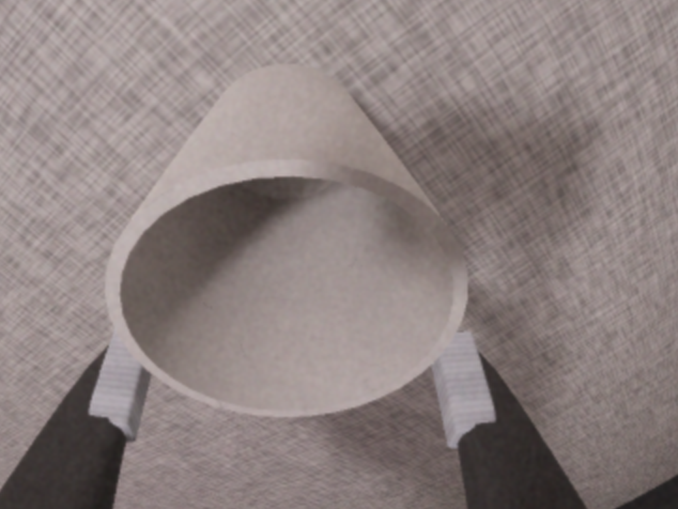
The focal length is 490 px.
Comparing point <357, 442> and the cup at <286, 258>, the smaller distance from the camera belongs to the cup at <286, 258>.
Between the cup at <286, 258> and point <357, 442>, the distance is 0.184 m.
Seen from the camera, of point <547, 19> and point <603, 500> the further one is point <603, 500>.
